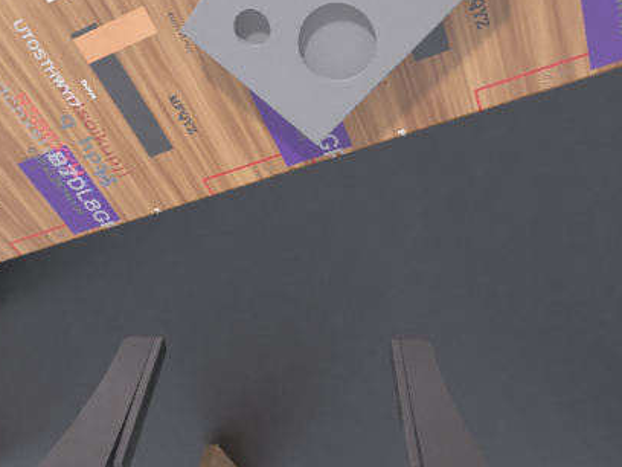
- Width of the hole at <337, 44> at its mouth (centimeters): 4.0 cm
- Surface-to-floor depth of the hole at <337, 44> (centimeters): 0.5 cm
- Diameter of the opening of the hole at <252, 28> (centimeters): 1.9 cm
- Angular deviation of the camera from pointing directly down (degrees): 38 degrees
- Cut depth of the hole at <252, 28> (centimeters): 0.6 cm
